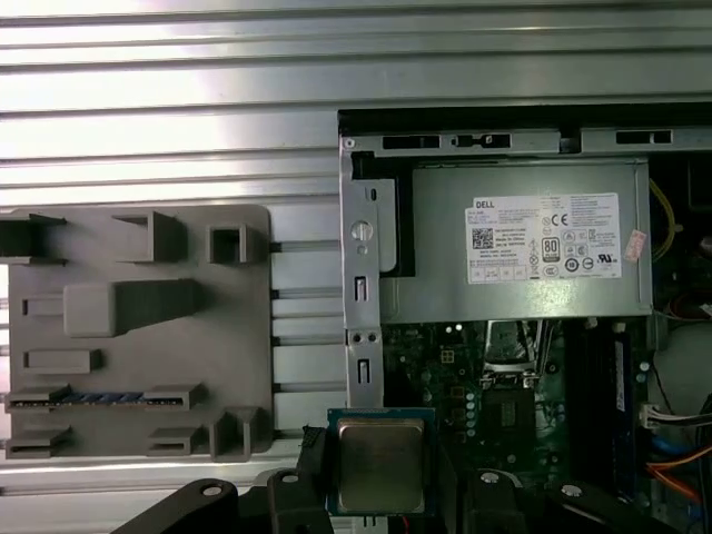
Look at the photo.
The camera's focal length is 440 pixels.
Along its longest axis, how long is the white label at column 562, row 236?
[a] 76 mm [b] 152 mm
a
